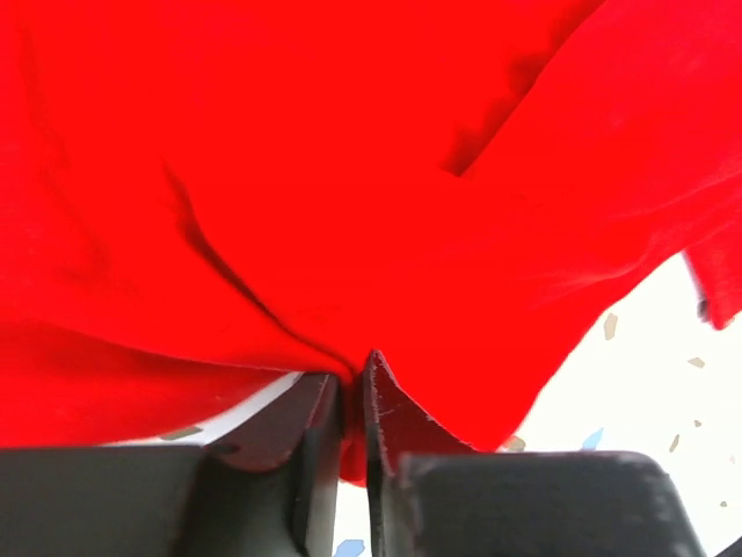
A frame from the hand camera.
Q: Depth of the red cloth at (434,182) from the viewer? Give it in inches.
A: 6.3
Q: Operator check: the red cloth at (434,182) left or right of TCP?
A: right
